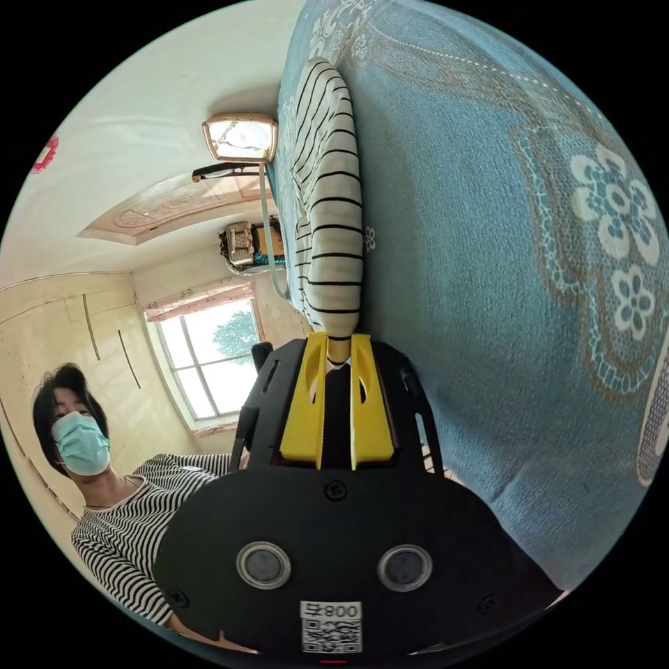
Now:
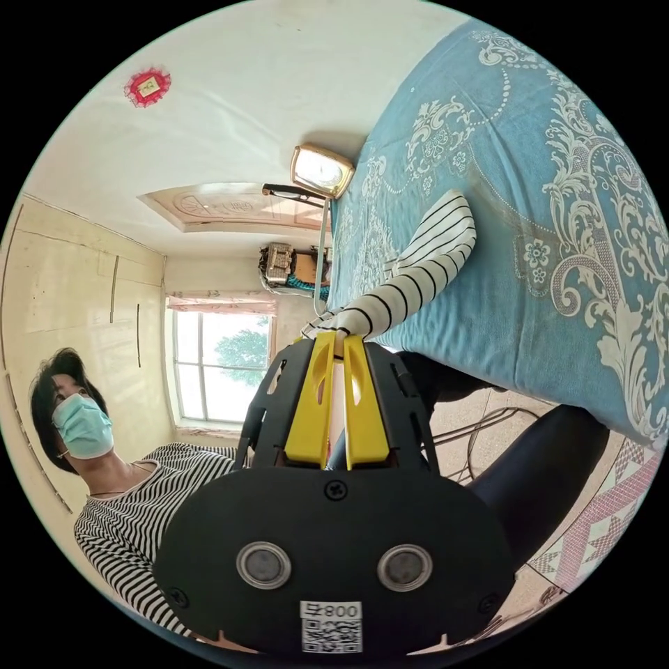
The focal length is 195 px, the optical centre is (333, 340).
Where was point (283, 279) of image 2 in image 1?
[250, 259]
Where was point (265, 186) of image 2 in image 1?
[194, 173]
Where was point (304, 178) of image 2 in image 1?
[227, 152]
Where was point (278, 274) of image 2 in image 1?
[242, 256]
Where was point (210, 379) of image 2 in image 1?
[211, 376]
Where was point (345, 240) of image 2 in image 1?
[285, 206]
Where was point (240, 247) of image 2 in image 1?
[198, 239]
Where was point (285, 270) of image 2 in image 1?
[248, 250]
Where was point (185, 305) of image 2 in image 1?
[163, 313]
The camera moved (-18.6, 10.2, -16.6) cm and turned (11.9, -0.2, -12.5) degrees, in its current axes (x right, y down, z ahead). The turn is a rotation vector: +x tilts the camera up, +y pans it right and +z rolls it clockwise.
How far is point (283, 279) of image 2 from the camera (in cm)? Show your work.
In image 1: (250, 259)
Lens distortion: too large to triangulate
Depth by eye ≈ 285.7 cm
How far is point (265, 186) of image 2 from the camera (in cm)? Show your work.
In image 1: (194, 173)
Lens distortion: too large to triangulate
Depth by eye ≈ 132.3 cm
